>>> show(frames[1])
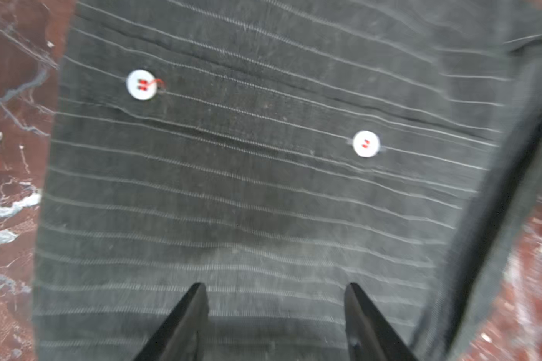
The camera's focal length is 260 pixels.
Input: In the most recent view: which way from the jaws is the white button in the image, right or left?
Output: left
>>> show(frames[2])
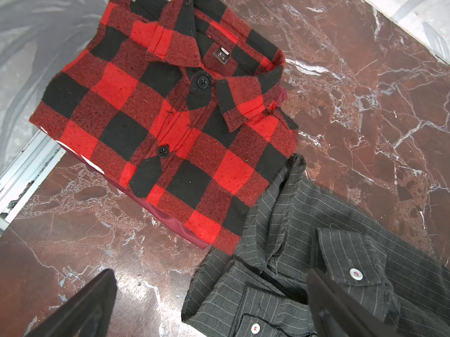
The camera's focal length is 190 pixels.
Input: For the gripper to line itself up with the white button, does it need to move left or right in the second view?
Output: right
